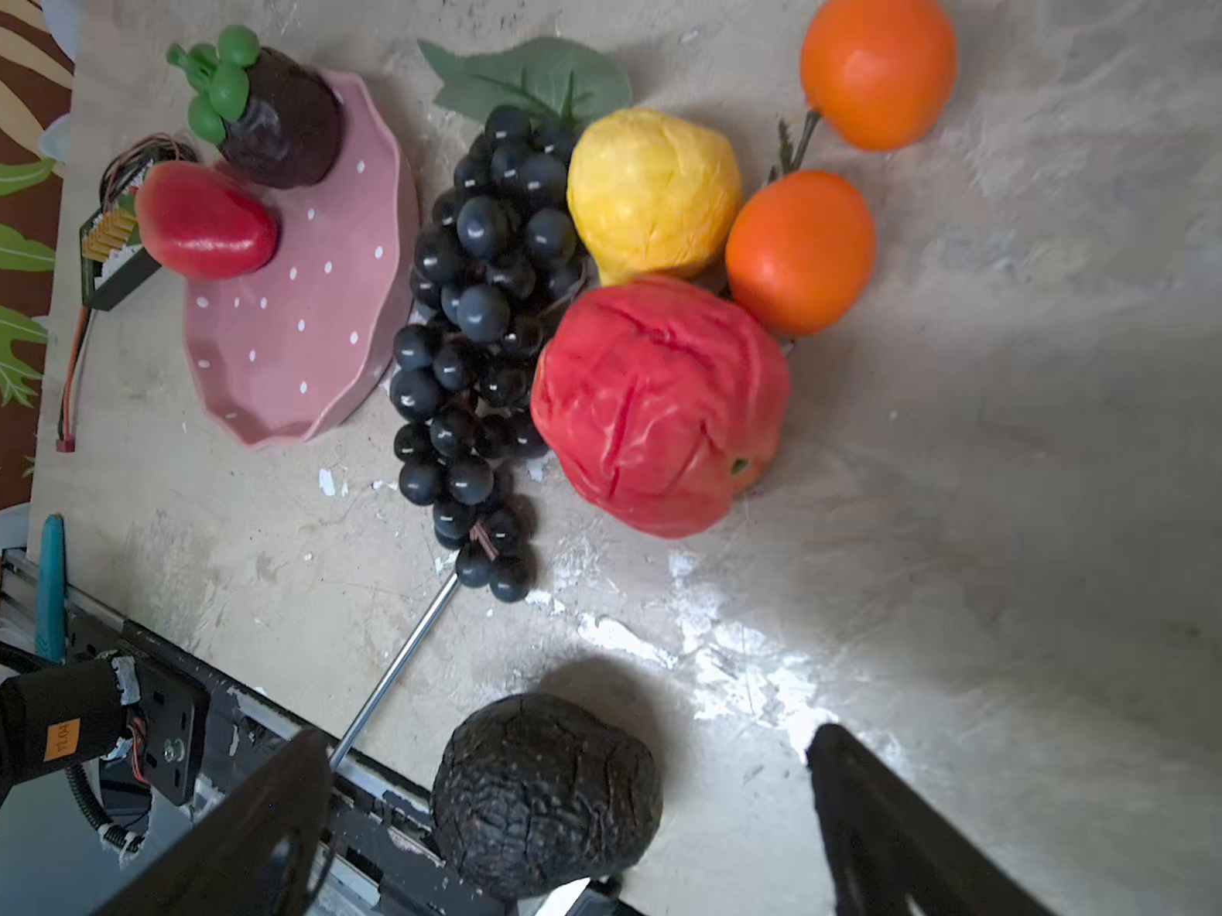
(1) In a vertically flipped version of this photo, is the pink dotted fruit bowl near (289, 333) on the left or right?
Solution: left
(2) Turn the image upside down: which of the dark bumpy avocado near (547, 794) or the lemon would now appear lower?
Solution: the lemon
